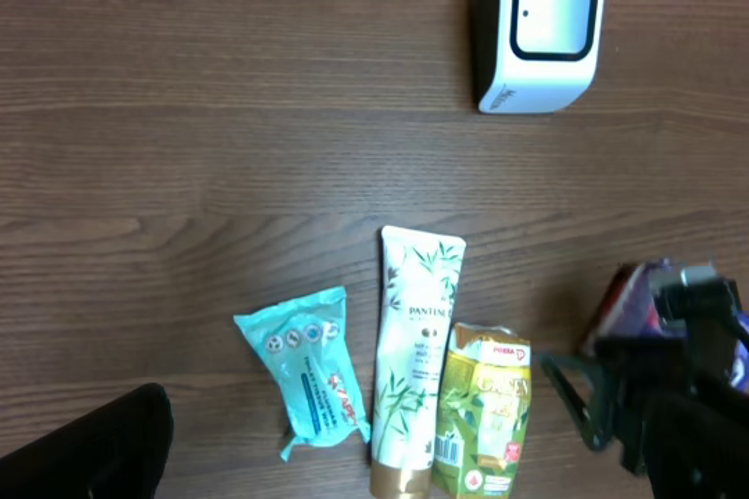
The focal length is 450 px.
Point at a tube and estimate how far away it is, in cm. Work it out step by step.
Pixel: (420, 254)
Edges: (376, 362), (442, 365)
Apparent size = √((442 - 376)² + (365 - 362)²) = 66 px
Physical size ≈ 5.3 cm
Depth = focal length × physical size / apparent size = 450 × 5.3 / 66 = 36.1 cm
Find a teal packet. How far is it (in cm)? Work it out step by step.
Pixel: (294, 331)
Edges: (288, 300), (330, 446)
Apparent size = √((330 - 288)² + (446 - 300)²) = 152 px
Physical size ≈ 11.6 cm
Depth = focal length × physical size / apparent size = 450 × 11.6 / 152 = 34.3 cm
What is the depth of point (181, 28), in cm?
36.1
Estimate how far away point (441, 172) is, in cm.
40.2
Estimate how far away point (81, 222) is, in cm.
34.1
